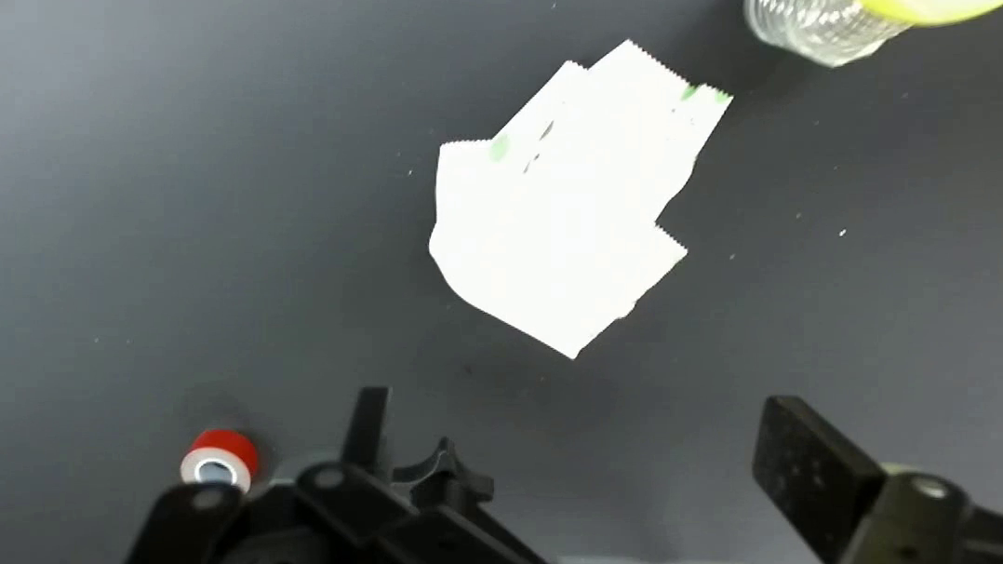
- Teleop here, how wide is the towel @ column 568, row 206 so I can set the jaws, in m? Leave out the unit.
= 0.140
